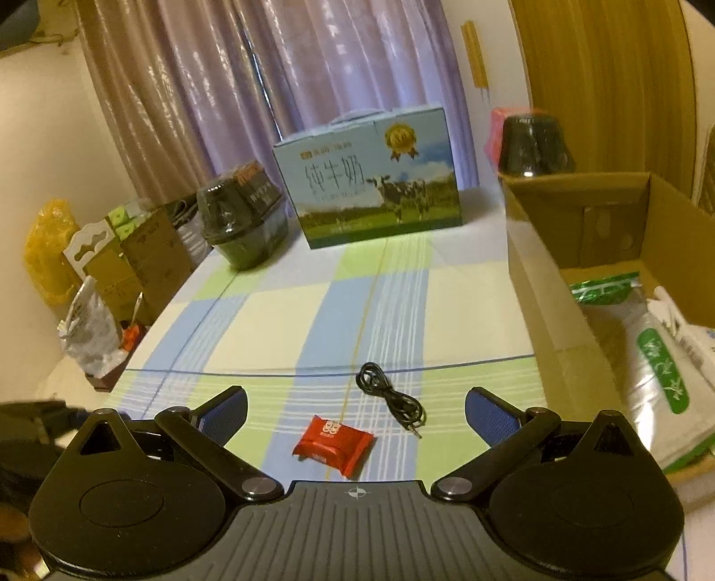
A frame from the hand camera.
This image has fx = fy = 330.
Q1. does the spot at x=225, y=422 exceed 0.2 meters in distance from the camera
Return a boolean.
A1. False

